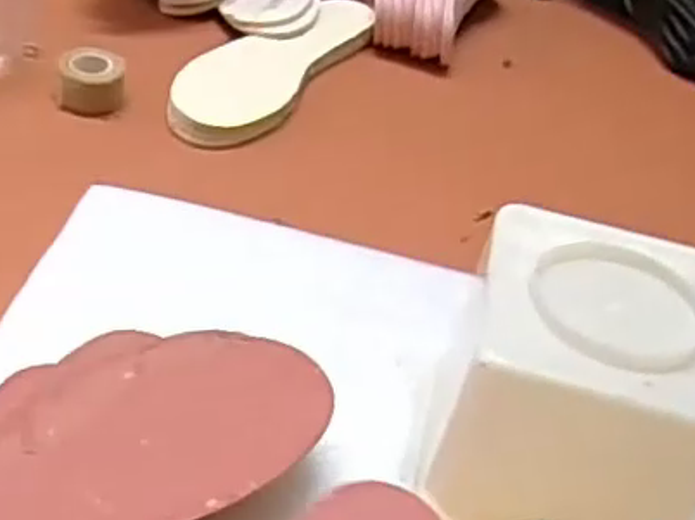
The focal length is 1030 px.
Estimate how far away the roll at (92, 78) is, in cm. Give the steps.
Opposite edges: (92, 47), (92, 117)
True span ≈ 4.9 cm
Span in pixels = 117 − 47 = 70 px
Distance from the camera = focal length × true span ÷ span in pixels = 1030 × 4.9 ÷ 70 = 72.1 cm
